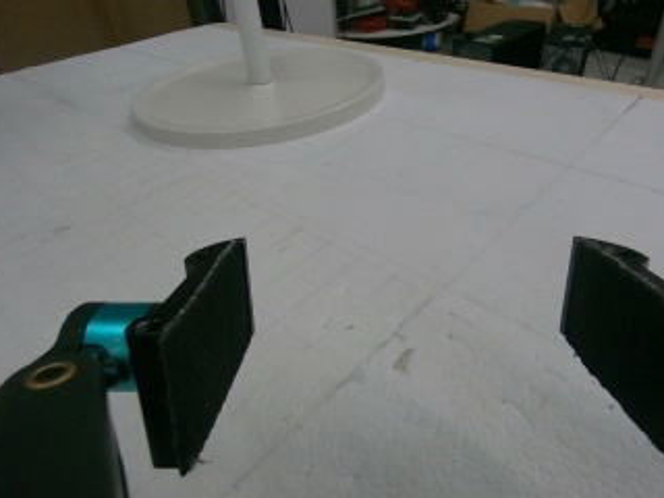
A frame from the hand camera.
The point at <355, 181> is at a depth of 257 millimeters.
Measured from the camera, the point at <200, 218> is 242 millimeters away.
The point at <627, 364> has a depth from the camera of 78 millimeters.
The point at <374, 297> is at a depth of 179 millimeters.
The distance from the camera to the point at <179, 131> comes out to 317 millimeters.
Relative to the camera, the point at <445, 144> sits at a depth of 284 millimeters.
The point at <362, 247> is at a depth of 207 millimeters.
